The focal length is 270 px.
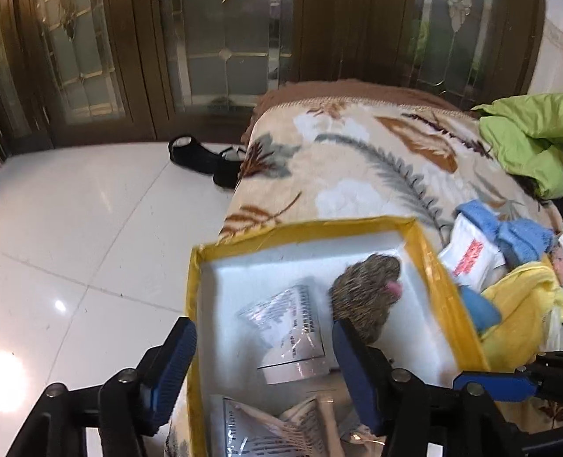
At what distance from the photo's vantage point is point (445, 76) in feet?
2.575

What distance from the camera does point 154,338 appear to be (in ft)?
1.845

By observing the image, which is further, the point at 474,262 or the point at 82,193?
the point at 82,193

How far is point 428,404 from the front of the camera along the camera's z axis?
2.28 inches

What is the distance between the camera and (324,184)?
0.298 m

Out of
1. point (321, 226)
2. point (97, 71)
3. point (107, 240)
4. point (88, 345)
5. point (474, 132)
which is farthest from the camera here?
point (97, 71)

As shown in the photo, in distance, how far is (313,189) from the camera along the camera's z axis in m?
0.292

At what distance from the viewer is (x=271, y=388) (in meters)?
0.156

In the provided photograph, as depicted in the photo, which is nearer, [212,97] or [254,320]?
[254,320]

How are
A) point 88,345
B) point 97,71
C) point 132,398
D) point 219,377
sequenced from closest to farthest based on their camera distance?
point 132,398
point 219,377
point 88,345
point 97,71

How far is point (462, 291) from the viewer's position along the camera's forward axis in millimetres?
184

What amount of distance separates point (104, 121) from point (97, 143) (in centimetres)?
17.0

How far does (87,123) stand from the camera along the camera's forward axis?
112.0cm

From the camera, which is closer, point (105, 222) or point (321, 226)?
point (321, 226)

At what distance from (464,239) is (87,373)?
79.1cm

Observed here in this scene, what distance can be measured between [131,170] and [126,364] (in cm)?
82.4

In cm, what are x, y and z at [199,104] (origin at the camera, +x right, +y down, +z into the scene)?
(-34.4, -54.7, 104.9)

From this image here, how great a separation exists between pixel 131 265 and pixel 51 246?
40.3 cm

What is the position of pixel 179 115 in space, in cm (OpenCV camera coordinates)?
(-44.7, -52.2, 108.5)

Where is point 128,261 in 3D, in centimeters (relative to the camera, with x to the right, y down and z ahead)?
(-45.5, 9.1, 70.8)

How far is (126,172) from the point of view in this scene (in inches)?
39.70

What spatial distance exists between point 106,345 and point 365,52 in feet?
3.996

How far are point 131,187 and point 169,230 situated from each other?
32.6 centimetres
